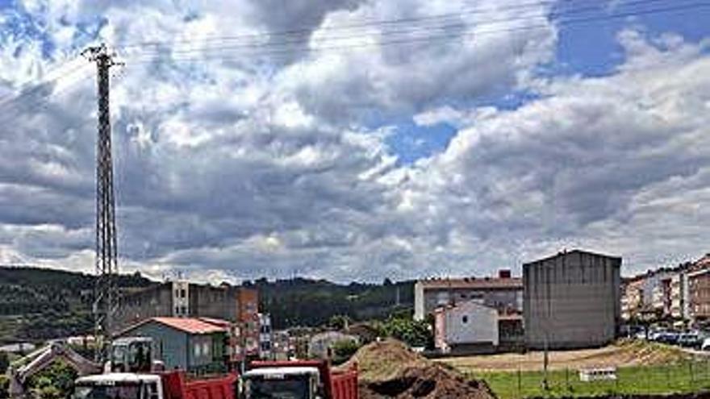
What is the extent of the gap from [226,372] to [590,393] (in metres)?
28.4

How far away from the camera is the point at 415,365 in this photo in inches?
2525

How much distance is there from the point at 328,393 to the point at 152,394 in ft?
19.3

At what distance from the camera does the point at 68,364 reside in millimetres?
67875

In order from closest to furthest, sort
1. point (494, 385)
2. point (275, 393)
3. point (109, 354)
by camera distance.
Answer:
point (275, 393) < point (109, 354) < point (494, 385)

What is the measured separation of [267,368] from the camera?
98.1 ft

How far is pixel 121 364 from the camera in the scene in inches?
1817

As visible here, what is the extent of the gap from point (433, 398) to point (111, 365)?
61.6 ft

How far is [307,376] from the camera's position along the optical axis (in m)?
29.3

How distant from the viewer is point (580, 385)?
237ft

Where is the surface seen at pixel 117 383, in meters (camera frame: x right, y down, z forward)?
(-5.53, 4.28, 27.34)

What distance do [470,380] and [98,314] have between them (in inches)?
777

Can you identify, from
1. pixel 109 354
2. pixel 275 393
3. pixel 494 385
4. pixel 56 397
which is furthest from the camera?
pixel 494 385

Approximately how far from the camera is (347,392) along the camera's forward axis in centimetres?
3847

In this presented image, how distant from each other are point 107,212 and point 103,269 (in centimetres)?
284

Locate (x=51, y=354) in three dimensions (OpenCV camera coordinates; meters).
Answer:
(-17.03, 8.69, 65.94)

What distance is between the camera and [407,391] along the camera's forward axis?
201ft

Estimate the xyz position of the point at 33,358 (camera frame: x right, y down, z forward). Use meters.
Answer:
(-18.68, 9.23, 68.31)

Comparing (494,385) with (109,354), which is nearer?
(109,354)

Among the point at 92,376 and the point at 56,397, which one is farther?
the point at 56,397

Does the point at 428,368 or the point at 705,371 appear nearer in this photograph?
the point at 428,368

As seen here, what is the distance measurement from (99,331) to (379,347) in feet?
57.4

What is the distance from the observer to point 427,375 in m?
61.7
